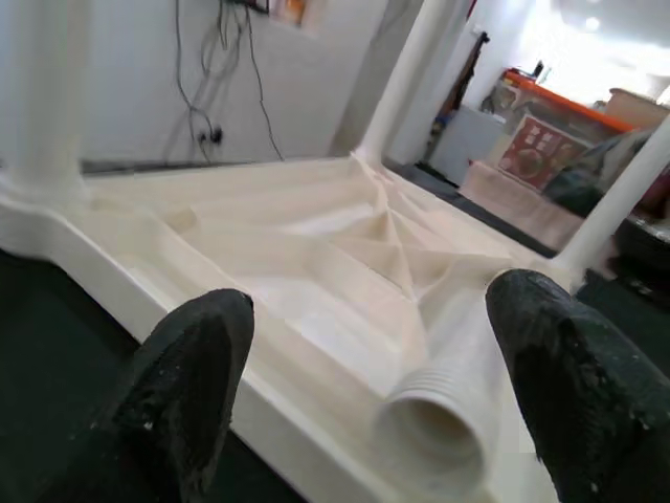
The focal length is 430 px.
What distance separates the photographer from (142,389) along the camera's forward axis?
62mm

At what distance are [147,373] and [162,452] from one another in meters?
0.012

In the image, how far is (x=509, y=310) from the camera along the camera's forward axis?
0.298 ft

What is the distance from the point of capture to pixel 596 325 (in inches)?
2.75

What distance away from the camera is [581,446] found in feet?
0.219

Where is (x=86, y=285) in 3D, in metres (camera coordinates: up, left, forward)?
(-0.021, 0.137, 0.232)

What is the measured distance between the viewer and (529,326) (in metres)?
0.082

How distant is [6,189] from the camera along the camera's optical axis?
0.238 metres

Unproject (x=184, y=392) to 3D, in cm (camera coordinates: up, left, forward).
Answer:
(-2.3, 2.4, 6.8)

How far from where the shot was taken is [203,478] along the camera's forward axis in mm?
75

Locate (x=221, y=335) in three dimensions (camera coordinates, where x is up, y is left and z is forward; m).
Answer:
(-0.017, 0.022, 0.083)

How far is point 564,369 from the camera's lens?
7.0 cm

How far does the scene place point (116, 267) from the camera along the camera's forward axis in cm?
22.1

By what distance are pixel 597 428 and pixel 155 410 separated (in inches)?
2.59

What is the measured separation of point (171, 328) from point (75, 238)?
7.59 inches

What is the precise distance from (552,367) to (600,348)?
0.010 m
